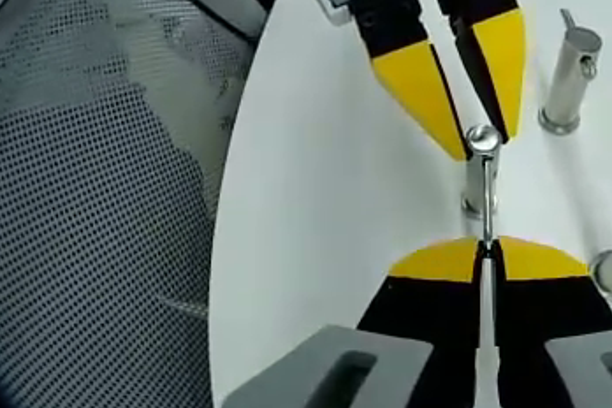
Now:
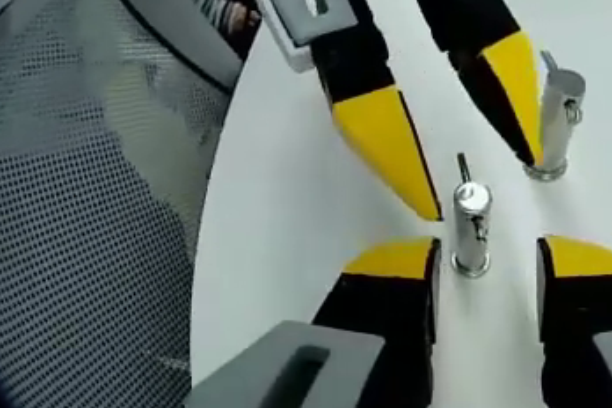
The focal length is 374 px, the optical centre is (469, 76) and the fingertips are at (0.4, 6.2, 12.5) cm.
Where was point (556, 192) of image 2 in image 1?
[568, 146]
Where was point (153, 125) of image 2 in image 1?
[175, 77]
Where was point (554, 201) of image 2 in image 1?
[566, 154]
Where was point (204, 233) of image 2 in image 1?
[225, 186]
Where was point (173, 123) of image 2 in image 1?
[193, 76]
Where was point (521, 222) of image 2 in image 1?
[532, 171]
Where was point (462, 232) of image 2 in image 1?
[473, 172]
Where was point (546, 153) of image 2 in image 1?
[559, 107]
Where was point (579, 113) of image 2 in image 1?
[594, 70]
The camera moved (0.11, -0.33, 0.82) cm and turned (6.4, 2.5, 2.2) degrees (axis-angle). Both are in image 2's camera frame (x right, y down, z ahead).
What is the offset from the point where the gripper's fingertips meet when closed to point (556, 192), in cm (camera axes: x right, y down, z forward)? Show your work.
Same point in image 1: (568, 146)
Lens distortion: small
With the camera's turn undone = (568, 146) rotated by (-6.4, -2.5, -2.2) degrees = (557, 186)
Parallax in y = 186 − 192 = -6 px, too small to triangulate
Depth by eye ≈ 19.4 cm
Right of the camera ≈ 4.8 cm
Down from the camera ≈ 6.4 cm
Offset = (right, down, depth) − fingertips = (4.8, 6.4, 19.4) − (0.4, 6.2, 12.5) = (4.4, 0.2, 6.9) cm
Between the fingers? no
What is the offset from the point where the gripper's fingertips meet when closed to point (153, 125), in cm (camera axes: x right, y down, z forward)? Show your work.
Same point in image 1: (175, 77)
Lens distortion: too large to triangulate
Depth by eye ≈ 18.5 cm
Right of the camera ≈ -21.4 cm
Down from the camera ≈ 3.4 cm
Offset = (right, down, depth) − fingertips = (-21.4, 3.4, 18.5) − (0.4, 6.2, 12.5) = (-21.8, -2.8, 6.0) cm
Between the fingers? no
